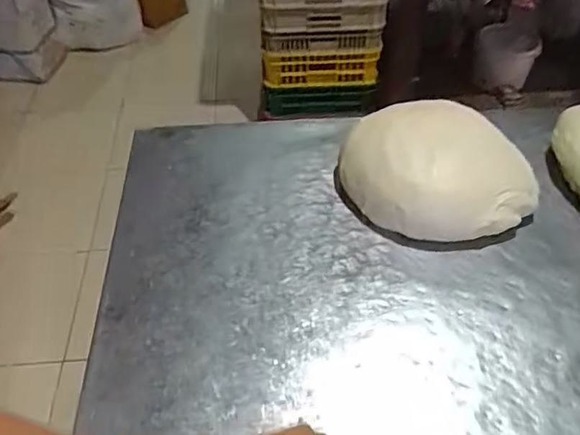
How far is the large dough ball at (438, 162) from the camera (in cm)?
74.5
